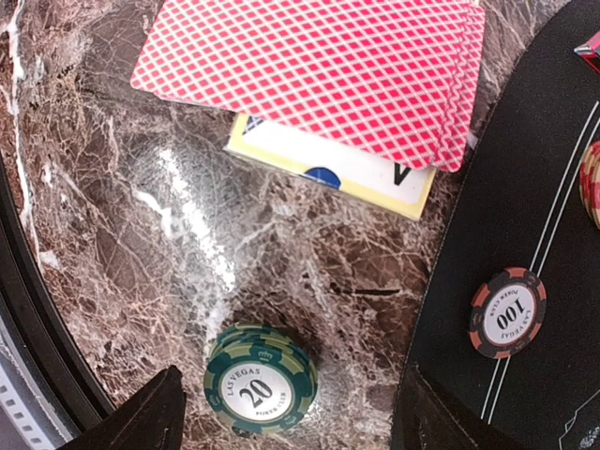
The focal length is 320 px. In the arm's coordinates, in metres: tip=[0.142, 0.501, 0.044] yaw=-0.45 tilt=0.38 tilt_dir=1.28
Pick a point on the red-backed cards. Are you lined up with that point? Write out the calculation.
Red-backed cards: at (319, 66)
Going straight down, the gripper lands at: (293, 380)
Gap right in the picture ≈ 0.009 m
Gap up in the picture ≈ 0.094 m
Picture right, in the arm's axes = (cos(yaw), sin(yaw)) = (cos(-0.45), sin(-0.45)) = (0.900, -0.435)
Picture up, in the arm's axes = (-sin(yaw), cos(yaw)) = (0.435, 0.900)
Move = gap right · picture right + gap up · picture up = 0.009 · (0.900, -0.435) + 0.094 · (0.435, 0.900) = (0.049, 0.081) m
Target = tip + move = (0.142, 0.501) + (0.049, 0.081) = (0.191, 0.582) m
Length of the move = √(0.049² + 0.081²) = 0.095 m
Lined up (within 0.02 m)? 0.095 ≥ 0.02, so no
